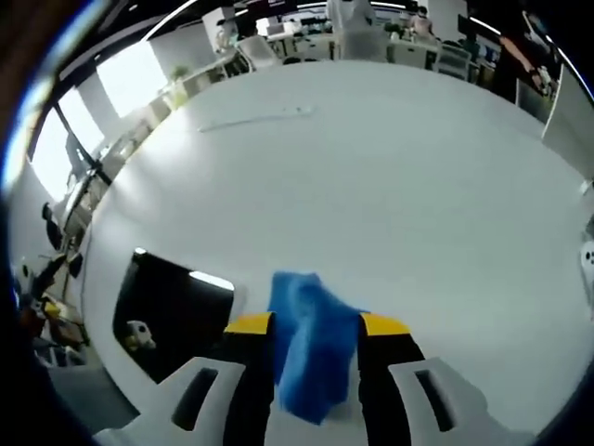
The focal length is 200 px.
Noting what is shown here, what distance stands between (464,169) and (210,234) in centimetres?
36.9

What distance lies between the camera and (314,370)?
109 millimetres

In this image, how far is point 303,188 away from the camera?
0.236 metres

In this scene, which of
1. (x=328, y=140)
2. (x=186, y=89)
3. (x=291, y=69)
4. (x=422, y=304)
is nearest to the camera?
(x=422, y=304)

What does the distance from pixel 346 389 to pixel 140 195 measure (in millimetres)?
499

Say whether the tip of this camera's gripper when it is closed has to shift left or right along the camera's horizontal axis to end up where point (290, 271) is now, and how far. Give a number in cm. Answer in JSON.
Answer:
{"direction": "left", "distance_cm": 2.8}

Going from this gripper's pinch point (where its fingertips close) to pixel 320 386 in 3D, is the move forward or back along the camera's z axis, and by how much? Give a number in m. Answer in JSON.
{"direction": "back", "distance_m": 0.026}

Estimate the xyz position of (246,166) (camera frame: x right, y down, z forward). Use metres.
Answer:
(-0.093, -0.094, 0.280)

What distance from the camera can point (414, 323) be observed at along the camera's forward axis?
137mm

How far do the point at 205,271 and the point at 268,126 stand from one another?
0.286m

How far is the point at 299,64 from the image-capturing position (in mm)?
668

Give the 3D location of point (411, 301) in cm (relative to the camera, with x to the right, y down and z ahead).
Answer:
(9.3, 6.5, 14.8)

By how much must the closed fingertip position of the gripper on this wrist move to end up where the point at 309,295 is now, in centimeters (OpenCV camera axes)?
(-1.0, -0.2, 2.1)

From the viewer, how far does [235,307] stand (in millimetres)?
170

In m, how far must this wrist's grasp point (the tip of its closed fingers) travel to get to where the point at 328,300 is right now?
0.020

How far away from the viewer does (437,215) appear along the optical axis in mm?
187

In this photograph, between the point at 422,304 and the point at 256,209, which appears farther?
the point at 256,209

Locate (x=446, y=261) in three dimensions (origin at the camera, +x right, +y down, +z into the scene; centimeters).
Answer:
(14.0, 3.4, 15.9)

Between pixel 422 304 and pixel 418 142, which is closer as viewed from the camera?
pixel 422 304

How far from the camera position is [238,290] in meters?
0.180

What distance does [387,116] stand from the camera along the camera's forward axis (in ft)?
1.002

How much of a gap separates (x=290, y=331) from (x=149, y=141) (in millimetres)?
828

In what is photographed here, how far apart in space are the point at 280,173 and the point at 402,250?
0.592 feet

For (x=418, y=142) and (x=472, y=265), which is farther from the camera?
(x=418, y=142)

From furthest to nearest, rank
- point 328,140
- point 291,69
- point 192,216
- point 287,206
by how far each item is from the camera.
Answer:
1. point 291,69
2. point 328,140
3. point 192,216
4. point 287,206

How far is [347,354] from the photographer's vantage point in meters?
0.121

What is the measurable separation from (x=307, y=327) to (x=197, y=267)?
0.149 m
